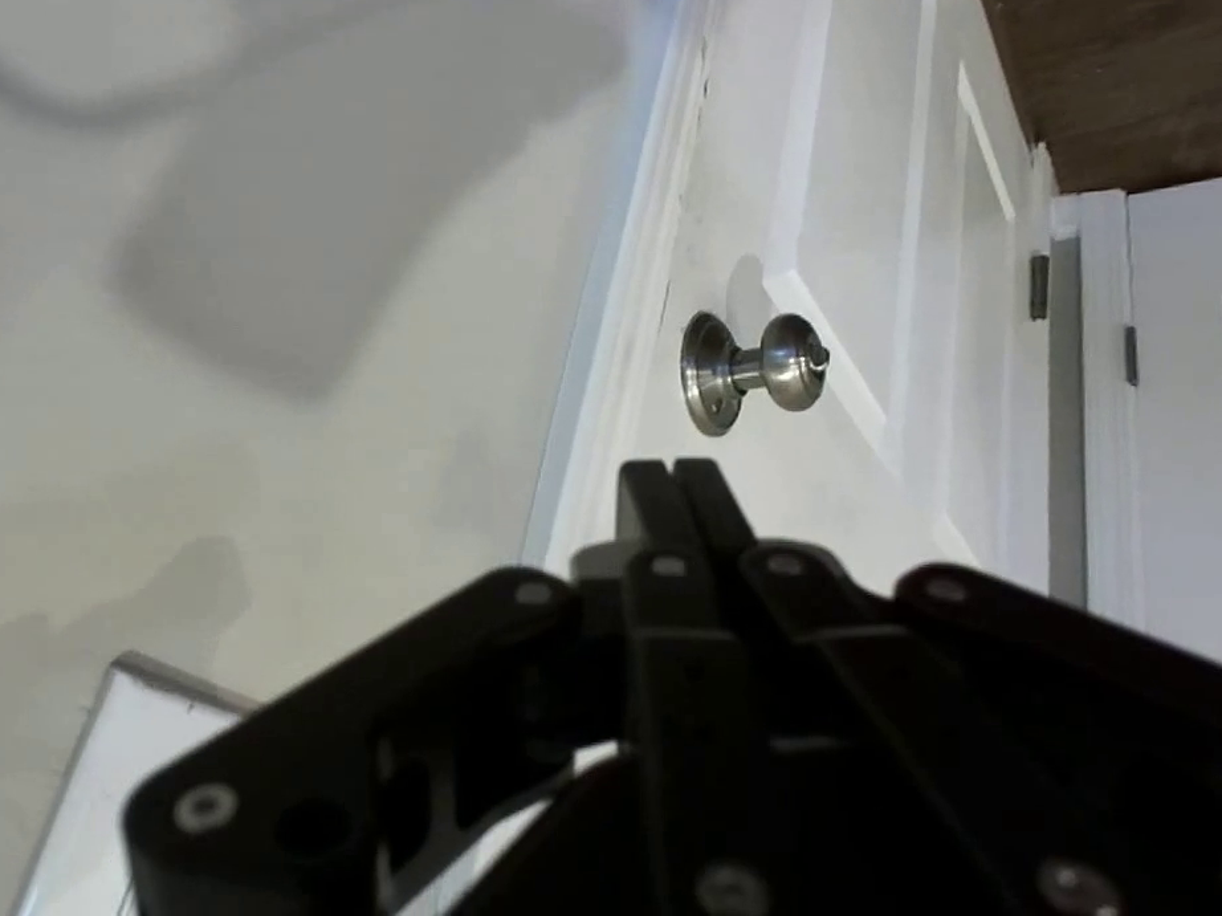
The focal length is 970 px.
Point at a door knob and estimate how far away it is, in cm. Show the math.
Location: (793, 361)
Edge pixels: (680, 374), (826, 374)
Apparent size = 826 − 680 = 146 px
Actual size ≈ 7.8 cm
Depth = focal length × actual size / apparent size = 970 × 7.8 / 146 = 51.8 cm
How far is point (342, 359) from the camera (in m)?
0.32
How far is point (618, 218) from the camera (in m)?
0.46
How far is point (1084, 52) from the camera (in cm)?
141.6
